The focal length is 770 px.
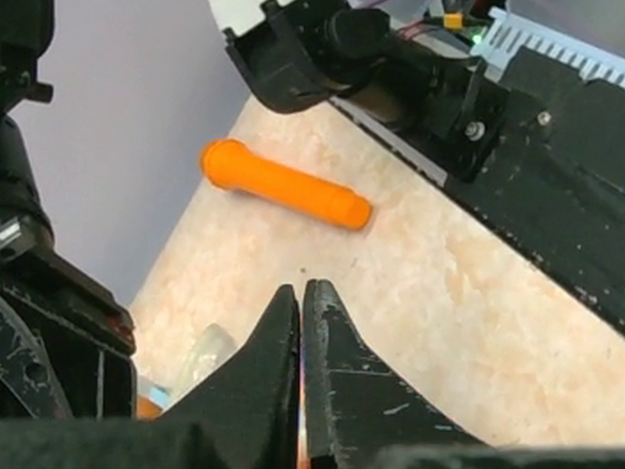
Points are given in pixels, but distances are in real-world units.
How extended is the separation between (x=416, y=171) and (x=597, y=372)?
0.704ft

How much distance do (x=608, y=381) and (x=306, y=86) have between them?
25.6cm

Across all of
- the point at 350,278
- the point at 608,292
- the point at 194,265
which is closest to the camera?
the point at 608,292

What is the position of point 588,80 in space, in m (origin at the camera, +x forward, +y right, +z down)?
(0.471, 0.170, -0.095)

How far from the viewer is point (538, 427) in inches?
17.19

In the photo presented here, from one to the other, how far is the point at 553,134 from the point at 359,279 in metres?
0.186

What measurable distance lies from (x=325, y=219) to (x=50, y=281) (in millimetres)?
327

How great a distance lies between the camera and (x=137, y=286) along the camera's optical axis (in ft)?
3.108

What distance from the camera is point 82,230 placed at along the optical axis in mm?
879

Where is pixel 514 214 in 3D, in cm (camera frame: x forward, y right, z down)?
(49.1, 12.9, -1.3)

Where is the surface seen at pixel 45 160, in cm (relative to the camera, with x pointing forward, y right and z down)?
(81.9, -28.8, -8.0)

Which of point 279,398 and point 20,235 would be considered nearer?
point 279,398

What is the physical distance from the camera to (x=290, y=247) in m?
0.671

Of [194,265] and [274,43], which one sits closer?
[274,43]

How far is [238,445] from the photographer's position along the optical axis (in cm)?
7.6

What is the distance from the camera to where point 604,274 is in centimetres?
43.0

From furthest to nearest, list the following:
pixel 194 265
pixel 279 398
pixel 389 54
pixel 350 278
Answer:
1. pixel 194 265
2. pixel 350 278
3. pixel 389 54
4. pixel 279 398

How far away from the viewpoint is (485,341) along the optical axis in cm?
48.2

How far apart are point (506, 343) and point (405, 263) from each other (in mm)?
110

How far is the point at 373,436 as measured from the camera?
79 millimetres

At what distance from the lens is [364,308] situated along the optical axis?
573 mm

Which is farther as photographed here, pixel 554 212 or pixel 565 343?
pixel 554 212

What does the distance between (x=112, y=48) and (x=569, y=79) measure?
493 mm
